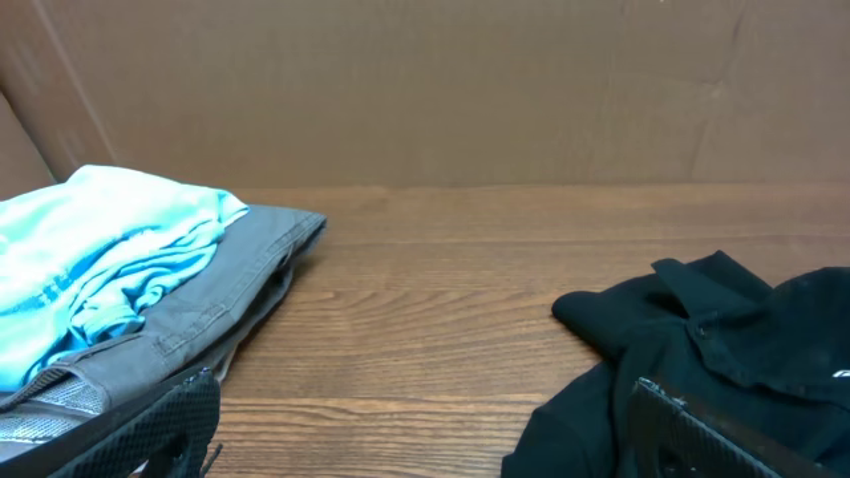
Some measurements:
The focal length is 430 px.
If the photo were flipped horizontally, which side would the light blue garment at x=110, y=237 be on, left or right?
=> right
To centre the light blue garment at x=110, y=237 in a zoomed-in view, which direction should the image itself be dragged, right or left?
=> right
